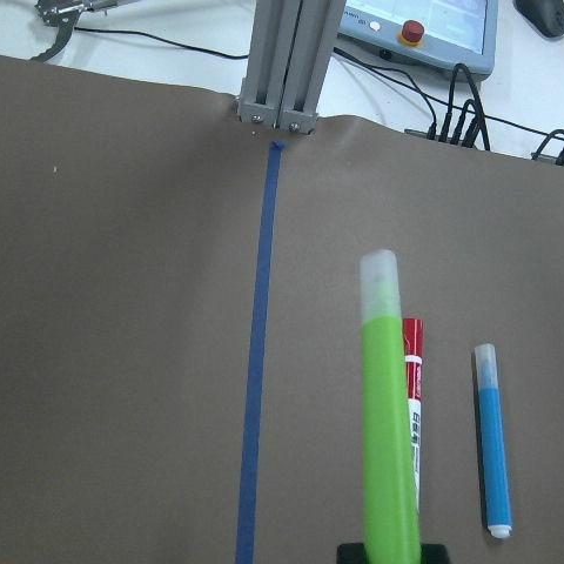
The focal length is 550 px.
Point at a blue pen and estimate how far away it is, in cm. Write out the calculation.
Position in the image: (490, 416)
Opposite edges: (486, 344), (500, 538)
Size in pixels = sqrt((500 - 486)^2 + (538 - 344)^2) = 195 px
Physical size ≈ 13.6 cm
Depth = focal length * physical size / size in pixels = 550 * 13.6 / 195 = 38.4 cm
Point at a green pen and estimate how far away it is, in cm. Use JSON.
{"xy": [391, 517], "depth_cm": 13.8}
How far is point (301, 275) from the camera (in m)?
0.42
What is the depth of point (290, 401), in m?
0.37
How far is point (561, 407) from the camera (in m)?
0.42
